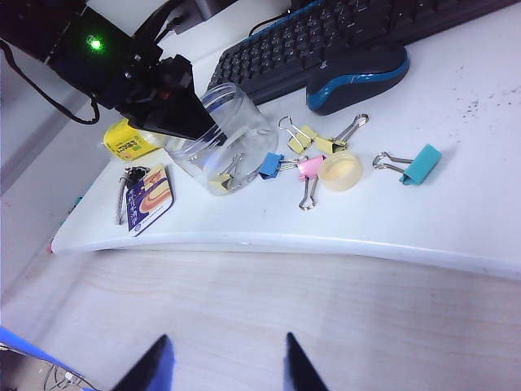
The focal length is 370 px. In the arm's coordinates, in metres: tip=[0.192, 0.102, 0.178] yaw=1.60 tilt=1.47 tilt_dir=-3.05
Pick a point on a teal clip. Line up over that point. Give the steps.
Teal clip: at (419, 164)
Spot straight below the gripper: below the image
Offset right in the image ~ 0.061 m
Offset up in the image ~ 0.147 m
Image right, in the arm's axes = (cos(yaw), sin(yaw)) = (cos(1.60), sin(1.60)) = (-0.029, 1.000)
Image up, in the arm's axes = (-sin(yaw), cos(yaw)) = (-1.000, -0.029)
Move = offset right * image right + offset up * image up = 0.061 * (-0.029, 1.000) + 0.147 * (-1.000, -0.029) = (-0.149, 0.057) m
Target = tip + move = (0.192, 0.102) + (-0.149, 0.057) = (0.043, 0.159) m
Distance to move = sqrt((-0.149)**2 + 0.057**2) = 0.160 m
Lined up before moving (within 0.02 m)? 0.160 >= 0.02, so no
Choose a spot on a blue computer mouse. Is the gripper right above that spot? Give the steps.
Blue computer mouse: at (358, 77)
Spot straight below the gripper: below the image
Offset right in the image ~ 0.052 m
Offset up in the image ~ 0.264 m
Image right, in the arm's axes = (cos(yaw), sin(yaw)) = (cos(1.60), sin(1.60)) = (-0.029, 1.000)
Image up, in the arm's axes = (-sin(yaw), cos(yaw)) = (-1.000, -0.029)
Move = offset right * image right + offset up * image up = 0.052 * (-0.029, 1.000) + 0.264 * (-1.000, -0.029) = (-0.266, 0.044) m
Target = tip + move = (0.192, 0.102) + (-0.266, 0.044) = (-0.074, 0.146) m
Distance to move = sqrt((-0.266)**2 + 0.044**2) = 0.270 m
Lined up (within 0.02 m)? 0.270 >= 0.02, so no
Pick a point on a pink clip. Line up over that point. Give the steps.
Pink clip: at (309, 169)
Spot straight below the gripper: below the image
Offset right in the image ~ -0.015 m
Offset up in the image ~ 0.206 m
Image right, in the arm's axes = (cos(yaw), sin(yaw)) = (cos(1.60), sin(1.60)) = (-0.029, 1.000)
Image up, in the arm's axes = (-sin(yaw), cos(yaw)) = (-1.000, -0.029)
Move = offset right * image right + offset up * image up = -0.015 * (-0.029, 1.000) + 0.206 * (-1.000, -0.029) = (-0.206, -0.021) m
Target = tip + move = (0.192, 0.102) + (-0.206, -0.021) = (-0.014, 0.081) m
Distance to move = sqrt((-0.206)**2 + (-0.021)**2) = 0.207 m
Lined up before moving (within 0.02 m)? 0.207 >= 0.02, so no
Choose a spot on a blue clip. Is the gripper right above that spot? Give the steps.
Blue clip: at (272, 164)
Spot straight below the gripper: below the image
Offset right in the image ~ -0.051 m
Offset up in the image ~ 0.240 m
Image right, in the arm's axes = (cos(yaw), sin(yaw)) = (cos(1.60), sin(1.60)) = (-0.029, 1.000)
Image up, in the arm's axes = (-sin(yaw), cos(yaw)) = (-1.000, -0.029)
Move = offset right * image right + offset up * image up = -0.051 * (-0.029, 1.000) + 0.240 * (-1.000, -0.029) = (-0.239, -0.058) m
Target = tip + move = (0.192, 0.102) + (-0.239, -0.058) = (-0.047, 0.044) m
Distance to move = sqrt((-0.239)**2 + (-0.058)**2) = 0.246 m
Lined up (within 0.02 m)? 0.246 >= 0.02, so no
